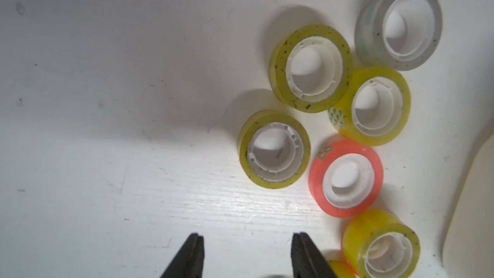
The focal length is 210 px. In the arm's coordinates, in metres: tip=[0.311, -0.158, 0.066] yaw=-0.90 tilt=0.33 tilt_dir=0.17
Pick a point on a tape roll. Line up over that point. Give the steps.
Tape roll: pixel (306, 99)
Going straight down, the gripper lands at: (237, 183)
Offset right in the picture ~ 0.043 m
Offset up in the picture ~ 0.055 m
Picture right, in the arm's axes = (cos(yaw), sin(yaw)) = (cos(-0.90), sin(-0.90)) = (0.622, -0.783)
Picture up, in the arm's axes = (-sin(yaw), cos(yaw)) = (0.783, 0.622)
Move = offset right * picture right + offset up * picture up = 0.043 * (0.622, -0.783) + 0.055 * (0.783, 0.622) = (0.070, 0.001) m
New position = tip + move = (0.311, -0.158) + (0.070, 0.001) = (0.381, -0.157) m
Distance to move = sqrt(0.070**2 + 0.001**2) = 0.070 m
Lined up before moving (within 0.02 m)? 0.070 >= 0.02, so no
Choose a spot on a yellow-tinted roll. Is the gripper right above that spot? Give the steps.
Yellow-tinted roll: pixel (373, 124)
Going straight down, the gripper lands at: (237, 183)
Offset right in the picture ~ 0.096 m
Offset up in the picture ~ 0.037 m
Picture right, in the arm's axes = (cos(yaw), sin(yaw)) = (cos(-0.90), sin(-0.90)) = (0.622, -0.783)
Picture up, in the arm's axes = (-sin(yaw), cos(yaw)) = (0.783, 0.622)
Move = offset right * picture right + offset up * picture up = 0.096 * (0.622, -0.783) + 0.037 * (0.783, 0.622) = (0.089, -0.052) m
New position = tip + move = (0.311, -0.158) + (0.089, -0.052) = (0.400, -0.210) m
Distance to move = sqrt(0.089**2 + (-0.052)**2) = 0.103 m
Lined up (within 0.02 m)? 0.103 >= 0.02, so no
